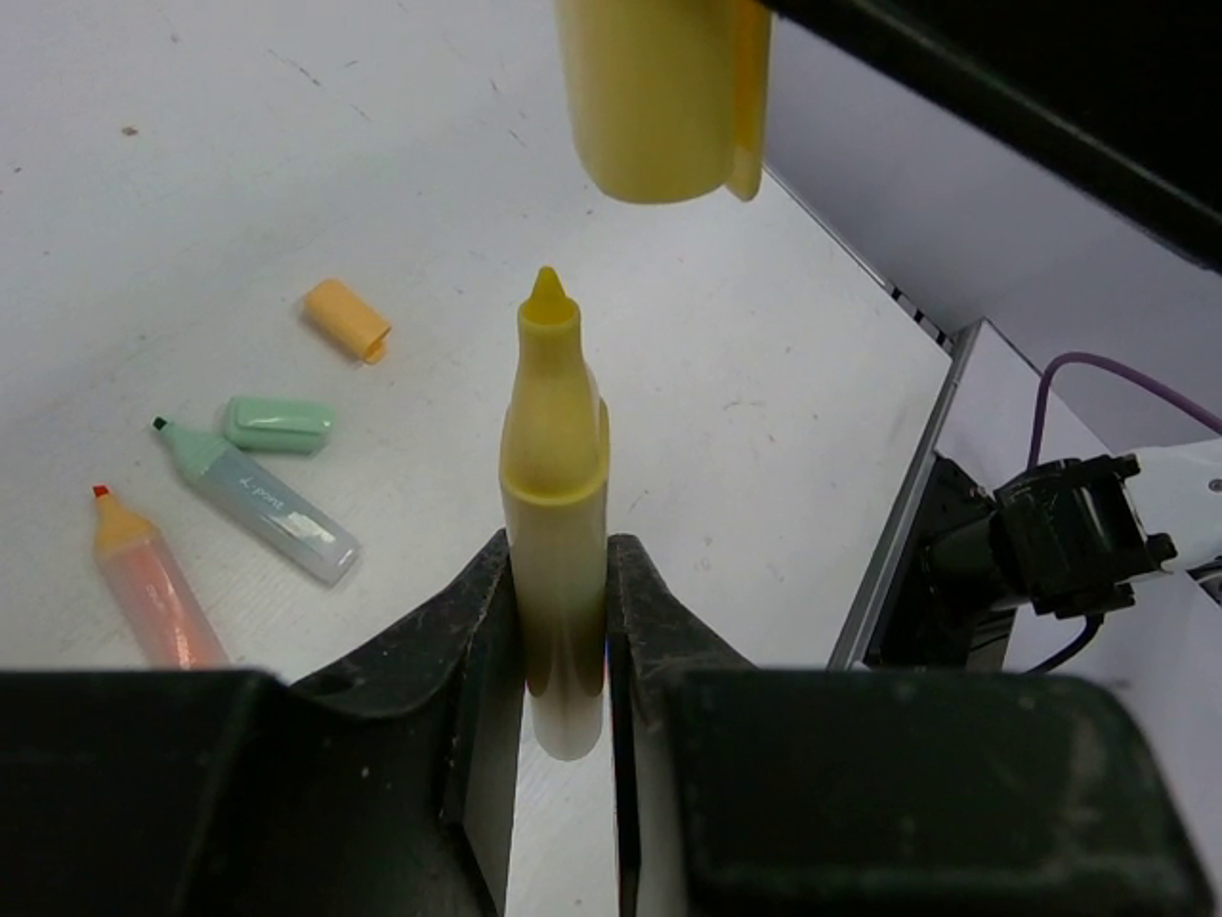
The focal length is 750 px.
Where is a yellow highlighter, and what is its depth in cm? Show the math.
Position in the image: (558, 434)
Opposite edges: (506, 513), (604, 513)
Apparent span = 604 - 506 = 98 px
Actual span ≈ 1.3 cm
Distance from the camera = focal length · actual span / apparent span = 750 · 1.3 / 98 = 9.9 cm
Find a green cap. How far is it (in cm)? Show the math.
Position in the image: (264, 425)
Opposite edges: (275, 450), (279, 400)
Apparent span = √((279 - 275)² + (450 - 400)²) = 50 px
Actual span ≈ 2.3 cm
Distance from the camera = focal length · actual span / apparent span = 750 · 2.3 / 50 = 34.5 cm
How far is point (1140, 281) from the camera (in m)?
0.603
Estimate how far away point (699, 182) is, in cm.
7.5
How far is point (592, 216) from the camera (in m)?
0.508
